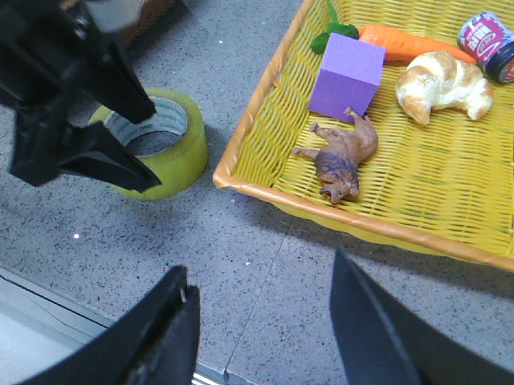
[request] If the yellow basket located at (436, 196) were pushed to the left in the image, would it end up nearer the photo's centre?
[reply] Yes.
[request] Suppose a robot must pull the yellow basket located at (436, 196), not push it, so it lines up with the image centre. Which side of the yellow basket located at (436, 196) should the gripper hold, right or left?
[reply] Left.
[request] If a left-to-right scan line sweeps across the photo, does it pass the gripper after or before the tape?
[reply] After.
